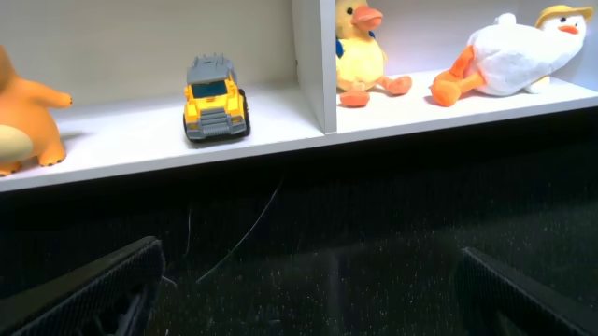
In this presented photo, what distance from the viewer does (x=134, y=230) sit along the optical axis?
0.35 metres

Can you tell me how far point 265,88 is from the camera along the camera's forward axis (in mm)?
436

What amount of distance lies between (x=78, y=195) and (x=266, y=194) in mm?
271

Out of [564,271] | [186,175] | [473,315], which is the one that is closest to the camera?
[473,315]

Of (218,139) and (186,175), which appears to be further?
(186,175)

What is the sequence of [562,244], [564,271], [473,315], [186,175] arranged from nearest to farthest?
[473,315] < [564,271] < [562,244] < [186,175]

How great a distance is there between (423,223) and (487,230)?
61 mm

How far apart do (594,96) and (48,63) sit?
2.172 feet

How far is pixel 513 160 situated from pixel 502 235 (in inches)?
6.44

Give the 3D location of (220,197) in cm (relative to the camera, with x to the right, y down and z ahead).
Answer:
(-9.3, 3.7, 38.9)

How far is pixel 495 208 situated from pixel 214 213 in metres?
0.32

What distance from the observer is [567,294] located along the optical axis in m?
0.24

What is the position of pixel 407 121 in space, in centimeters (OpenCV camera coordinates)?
(11.5, -4.7, 30.1)

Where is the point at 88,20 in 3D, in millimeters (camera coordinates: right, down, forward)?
(-265, -194, 390)

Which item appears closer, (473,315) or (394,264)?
(473,315)

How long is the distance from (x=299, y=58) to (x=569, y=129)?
433mm

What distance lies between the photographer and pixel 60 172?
286 mm

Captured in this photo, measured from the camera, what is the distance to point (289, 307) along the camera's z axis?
9.88 inches

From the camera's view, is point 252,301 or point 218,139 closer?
point 252,301

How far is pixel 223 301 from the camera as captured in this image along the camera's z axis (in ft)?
0.86

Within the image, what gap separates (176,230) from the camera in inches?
13.58

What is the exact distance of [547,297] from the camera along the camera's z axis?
0.213 feet

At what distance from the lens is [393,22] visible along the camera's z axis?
0.40m
